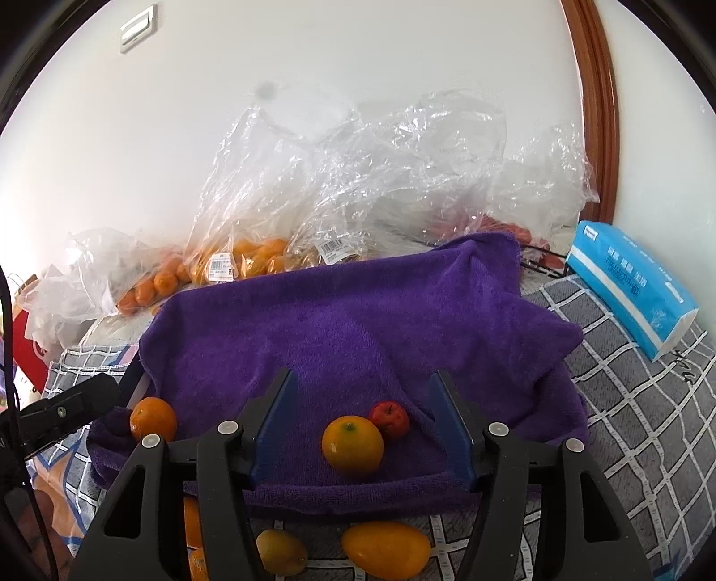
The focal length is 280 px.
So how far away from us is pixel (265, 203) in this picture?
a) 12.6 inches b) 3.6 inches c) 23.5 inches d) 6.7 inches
a) 12.6 inches
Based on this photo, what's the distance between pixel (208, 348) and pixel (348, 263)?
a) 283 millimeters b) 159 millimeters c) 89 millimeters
b) 159 millimeters
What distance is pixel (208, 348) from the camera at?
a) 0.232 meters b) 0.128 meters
a) 0.232 meters
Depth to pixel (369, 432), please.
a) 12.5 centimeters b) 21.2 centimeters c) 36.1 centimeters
a) 12.5 centimeters
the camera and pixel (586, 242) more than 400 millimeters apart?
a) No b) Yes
a) No
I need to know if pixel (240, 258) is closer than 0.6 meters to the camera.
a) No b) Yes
b) Yes
